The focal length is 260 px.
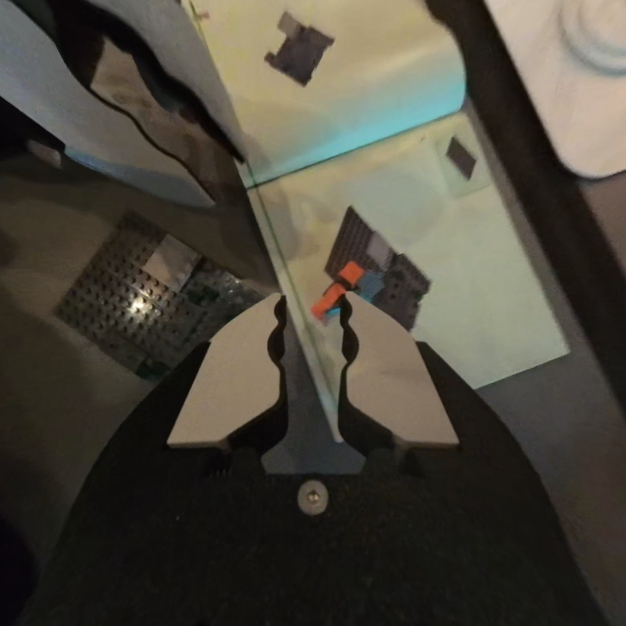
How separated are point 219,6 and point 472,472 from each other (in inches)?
13.78

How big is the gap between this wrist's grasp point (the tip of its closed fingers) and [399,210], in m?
0.109

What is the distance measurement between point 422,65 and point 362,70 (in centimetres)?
4.2

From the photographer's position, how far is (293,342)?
0.637ft

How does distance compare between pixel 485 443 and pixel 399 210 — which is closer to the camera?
pixel 485 443

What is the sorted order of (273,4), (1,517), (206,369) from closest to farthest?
1. (206,369)
2. (1,517)
3. (273,4)

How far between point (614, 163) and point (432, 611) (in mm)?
307

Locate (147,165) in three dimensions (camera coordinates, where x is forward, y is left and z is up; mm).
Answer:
(111, 70, 62)

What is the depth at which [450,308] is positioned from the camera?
0.630 feet

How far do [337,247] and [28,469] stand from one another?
0.276 meters

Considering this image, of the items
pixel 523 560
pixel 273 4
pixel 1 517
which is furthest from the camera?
pixel 273 4

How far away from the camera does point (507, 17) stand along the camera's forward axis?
21.0 centimetres

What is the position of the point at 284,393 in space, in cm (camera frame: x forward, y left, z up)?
(7.5, 0.8, -2.3)

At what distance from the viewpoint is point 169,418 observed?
0.222ft

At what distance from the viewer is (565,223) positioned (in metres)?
0.198

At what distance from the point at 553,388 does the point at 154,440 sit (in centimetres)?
24.4

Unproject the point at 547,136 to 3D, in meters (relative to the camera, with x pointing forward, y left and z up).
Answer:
(0.204, -0.183, 0.138)

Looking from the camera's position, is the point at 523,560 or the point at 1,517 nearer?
the point at 523,560

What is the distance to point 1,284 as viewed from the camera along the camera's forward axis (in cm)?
20.2

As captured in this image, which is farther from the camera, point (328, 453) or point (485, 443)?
point (328, 453)

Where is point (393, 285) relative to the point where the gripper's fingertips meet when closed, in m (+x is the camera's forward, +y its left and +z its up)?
(0.050, -0.059, 0.012)

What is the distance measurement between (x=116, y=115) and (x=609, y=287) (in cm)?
31.3

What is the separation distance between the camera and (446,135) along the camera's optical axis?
0.202 meters

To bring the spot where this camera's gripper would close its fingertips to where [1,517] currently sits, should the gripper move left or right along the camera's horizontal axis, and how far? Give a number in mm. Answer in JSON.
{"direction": "left", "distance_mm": 219}

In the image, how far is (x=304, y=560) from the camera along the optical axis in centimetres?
4.2

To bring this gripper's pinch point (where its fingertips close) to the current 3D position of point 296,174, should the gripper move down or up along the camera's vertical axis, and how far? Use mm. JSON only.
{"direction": "up", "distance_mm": 98}

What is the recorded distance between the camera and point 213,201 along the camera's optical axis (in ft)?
0.439
